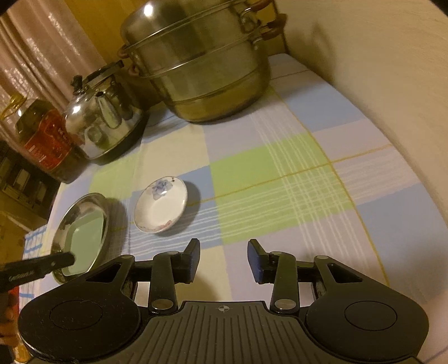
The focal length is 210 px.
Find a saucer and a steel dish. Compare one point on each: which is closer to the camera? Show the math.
Saucer: pixel (161, 206), depth: about 34.3 cm
Steel dish: pixel (92, 204), depth: about 39.2 cm
Comparison: 34.3 < 39.2
Closer: saucer
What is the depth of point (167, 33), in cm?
26.4
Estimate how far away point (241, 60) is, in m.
0.32
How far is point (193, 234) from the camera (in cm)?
29.2
